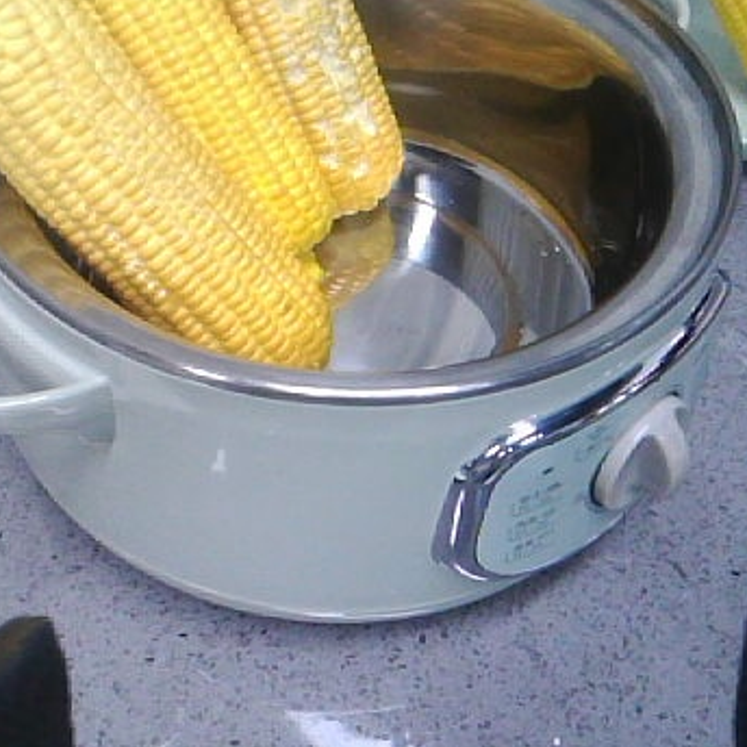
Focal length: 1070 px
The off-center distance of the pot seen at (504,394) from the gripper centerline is 2.8 cm right.
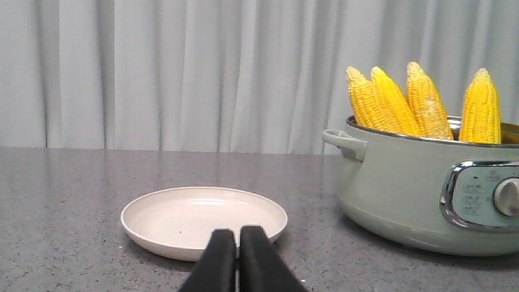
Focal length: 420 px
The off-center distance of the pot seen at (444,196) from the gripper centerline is 22.0 cm right.
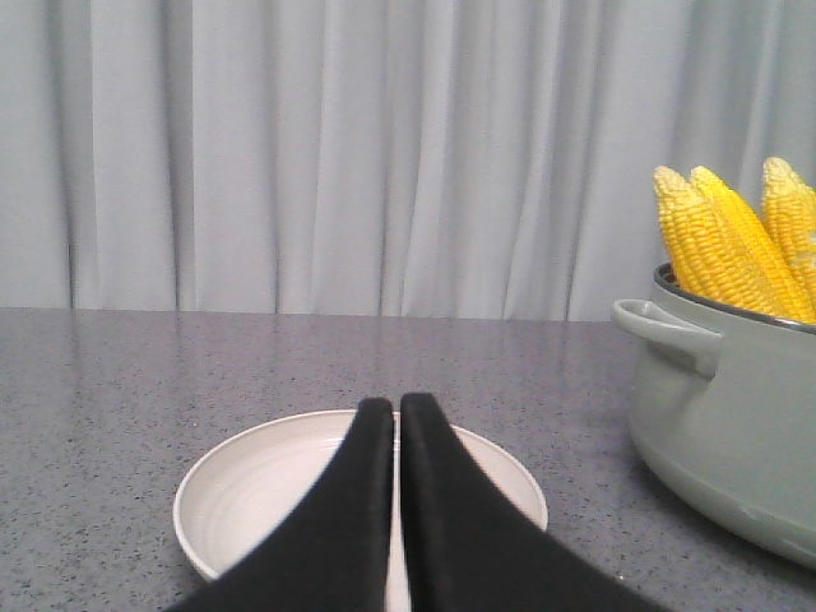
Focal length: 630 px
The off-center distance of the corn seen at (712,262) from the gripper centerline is 19.8 cm right.
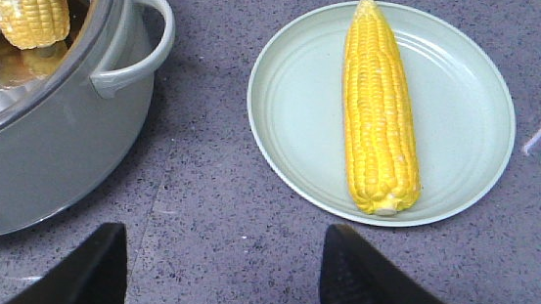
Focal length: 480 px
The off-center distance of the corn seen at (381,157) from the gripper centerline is 10.3 cm right.
